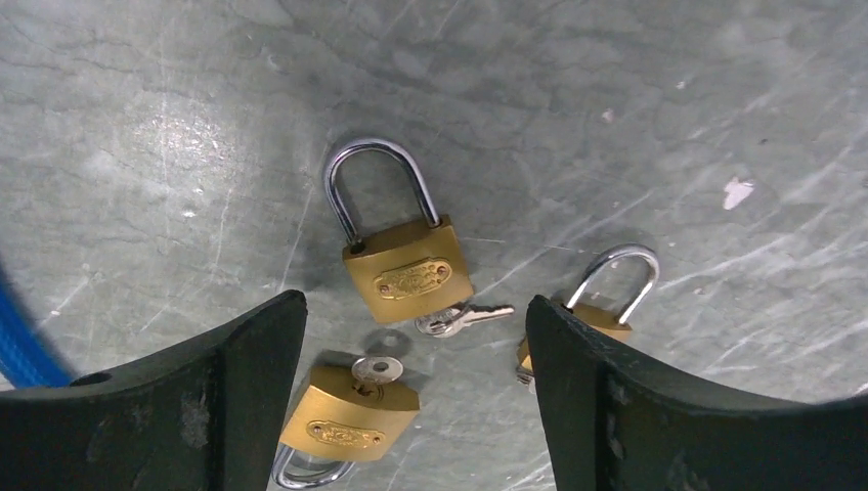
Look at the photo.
The estimated width of the largest brass padlock seen at [351, 418] is 45 mm.
Seen from the camera, of the steel shackle seen at [359, 145] and the largest brass padlock seen at [351, 418] the further one is the largest brass padlock.
